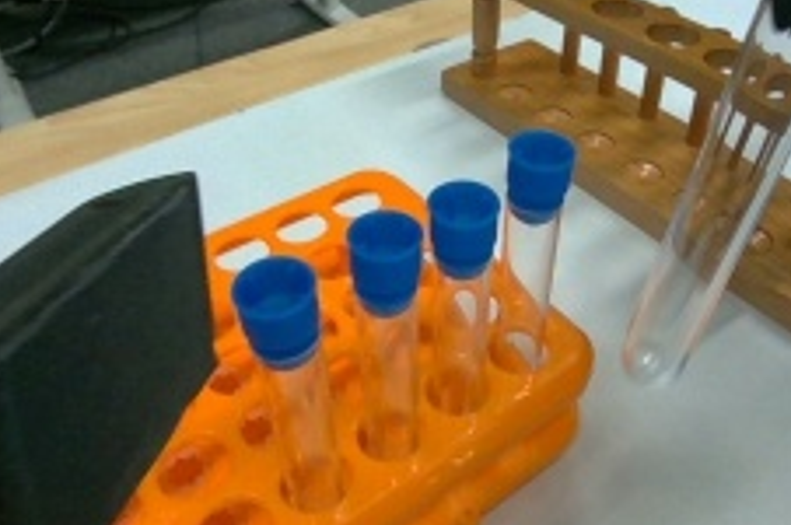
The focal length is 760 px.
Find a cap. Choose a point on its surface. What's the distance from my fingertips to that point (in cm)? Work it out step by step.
Where the fingertips would meet: at (554, 230), depth ≈ 11.4 cm
Cap: at (383, 236), depth ≈ 16.1 cm
Forward = object depth − fingertip depth = 16.1 − 11.4 = 4.7 cm
Right of the fingertips ≈ -3.2 cm
Down from the fingertips ≈ 0.4 cm
Distance = √(forward² + right² + down²) = √(4.7² + (-3.2)² + 0.4²) = 5.7 cm
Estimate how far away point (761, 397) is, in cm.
27.1
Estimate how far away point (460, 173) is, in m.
0.374
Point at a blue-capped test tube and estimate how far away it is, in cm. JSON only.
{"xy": [460, 201], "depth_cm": 17.2}
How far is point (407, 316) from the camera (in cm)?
16.9
